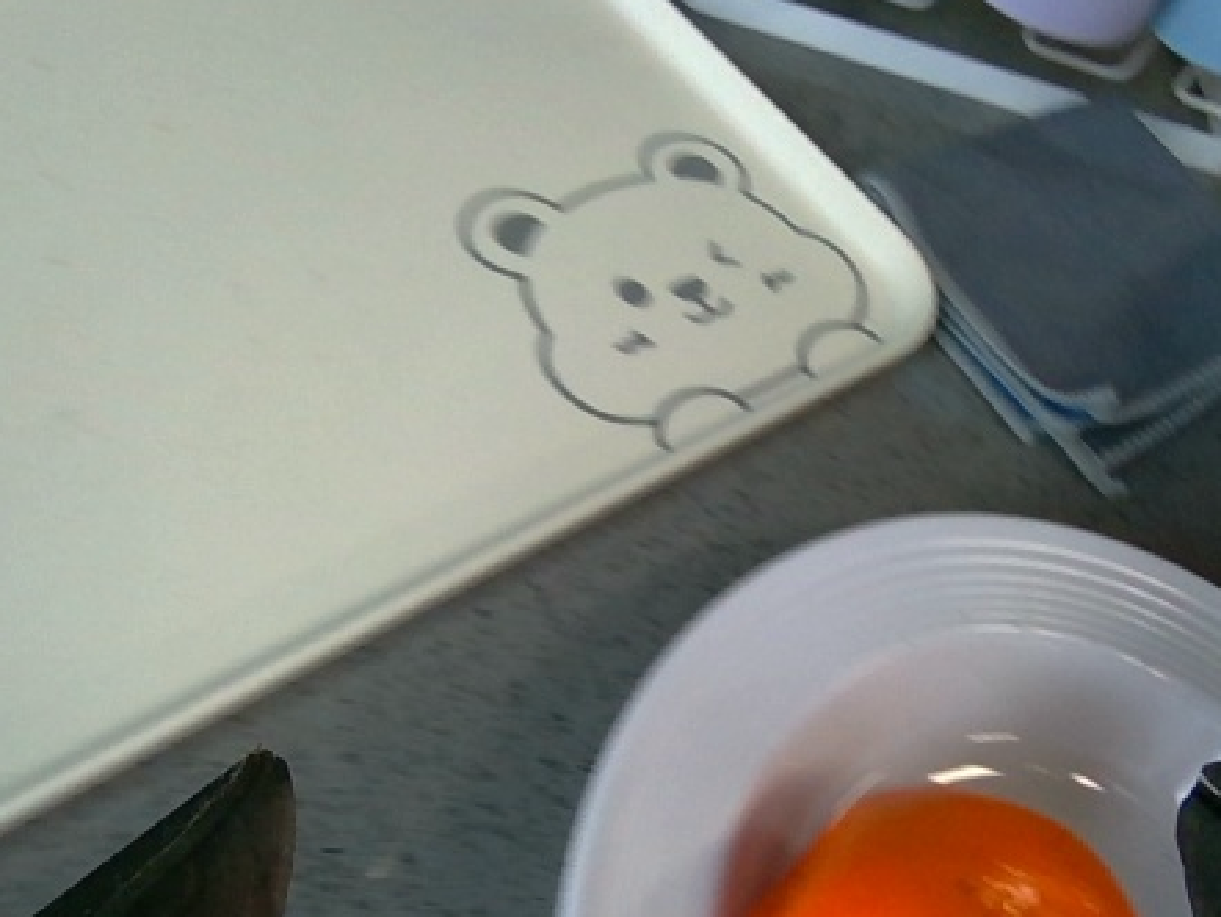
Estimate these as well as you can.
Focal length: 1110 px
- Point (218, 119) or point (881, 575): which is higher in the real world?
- point (881, 575)
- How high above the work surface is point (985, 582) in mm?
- 34 mm
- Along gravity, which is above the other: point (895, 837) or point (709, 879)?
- point (895, 837)
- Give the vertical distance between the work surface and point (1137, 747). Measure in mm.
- 19 mm
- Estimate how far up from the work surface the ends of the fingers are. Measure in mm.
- 136 mm
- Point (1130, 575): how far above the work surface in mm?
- 35 mm
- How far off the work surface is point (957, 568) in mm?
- 35 mm
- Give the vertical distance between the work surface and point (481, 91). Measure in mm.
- 0 mm
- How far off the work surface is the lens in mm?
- 229 mm
